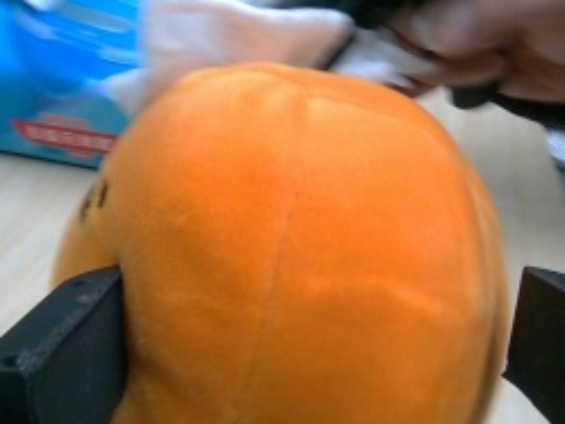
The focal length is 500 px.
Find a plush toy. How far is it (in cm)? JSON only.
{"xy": [285, 208], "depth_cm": 8.3}
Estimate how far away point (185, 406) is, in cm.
8.4
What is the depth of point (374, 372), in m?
0.083
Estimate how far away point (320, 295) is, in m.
0.082
